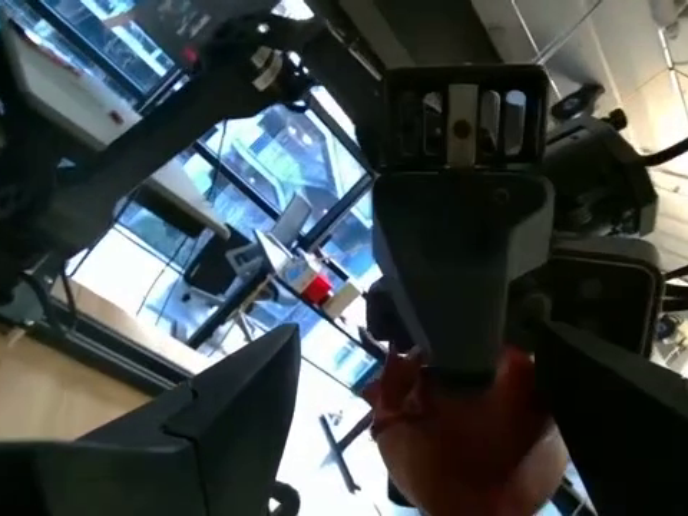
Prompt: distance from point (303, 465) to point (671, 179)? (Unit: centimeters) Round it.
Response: I'd say 333 cm.

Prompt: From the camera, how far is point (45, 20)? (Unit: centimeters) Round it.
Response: I'd say 290 cm.

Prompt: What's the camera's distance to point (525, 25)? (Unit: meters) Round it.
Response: Estimated at 2.99 m.

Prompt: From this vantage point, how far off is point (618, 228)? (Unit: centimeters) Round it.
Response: It's roughly 23 cm from the lens.

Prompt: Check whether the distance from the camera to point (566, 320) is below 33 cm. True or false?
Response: true

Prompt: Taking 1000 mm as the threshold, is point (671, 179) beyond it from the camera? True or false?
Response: true

